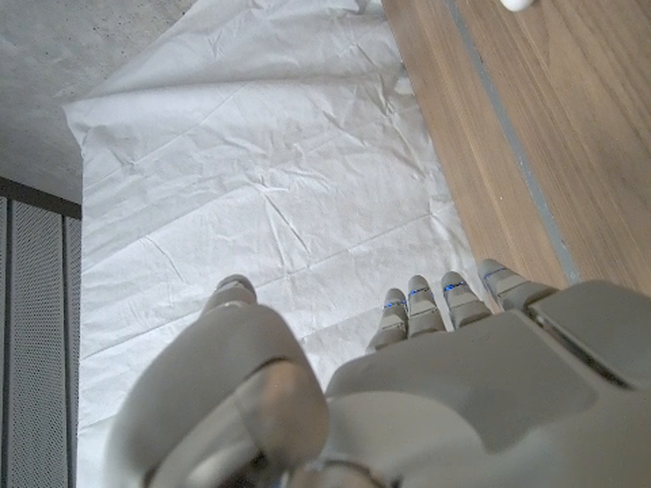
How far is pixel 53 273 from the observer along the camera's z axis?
135.3cm

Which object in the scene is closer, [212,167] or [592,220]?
[592,220]

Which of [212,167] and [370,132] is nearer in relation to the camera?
[370,132]

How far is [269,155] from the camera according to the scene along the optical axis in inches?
25.57

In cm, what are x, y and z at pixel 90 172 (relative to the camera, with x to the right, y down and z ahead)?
(-59.3, -16.4, 81.4)

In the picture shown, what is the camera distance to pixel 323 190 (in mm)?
601

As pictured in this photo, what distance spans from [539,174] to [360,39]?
56.6 centimetres

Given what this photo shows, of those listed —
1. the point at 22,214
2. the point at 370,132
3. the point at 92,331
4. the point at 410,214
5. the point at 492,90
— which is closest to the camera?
the point at 492,90

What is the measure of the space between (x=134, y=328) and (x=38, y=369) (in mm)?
898

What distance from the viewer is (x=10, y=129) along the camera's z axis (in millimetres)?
1114

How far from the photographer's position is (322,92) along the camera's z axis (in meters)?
0.637

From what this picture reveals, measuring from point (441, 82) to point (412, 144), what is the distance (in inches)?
6.04

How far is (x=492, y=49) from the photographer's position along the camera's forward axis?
0.884ft

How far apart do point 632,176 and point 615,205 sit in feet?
0.074

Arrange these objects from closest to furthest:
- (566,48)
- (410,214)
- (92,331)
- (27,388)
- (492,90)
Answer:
(566,48), (492,90), (410,214), (92,331), (27,388)

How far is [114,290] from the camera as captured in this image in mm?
686

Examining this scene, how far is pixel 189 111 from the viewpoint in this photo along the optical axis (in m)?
0.755

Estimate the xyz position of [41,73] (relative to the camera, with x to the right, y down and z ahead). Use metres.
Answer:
(-0.830, -0.457, 0.966)

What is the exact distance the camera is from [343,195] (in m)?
0.591

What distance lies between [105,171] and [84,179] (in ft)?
0.219

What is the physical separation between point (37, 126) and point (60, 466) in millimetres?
1109

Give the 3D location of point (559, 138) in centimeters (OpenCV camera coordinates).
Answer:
(17.0, -7.0, 21.0)
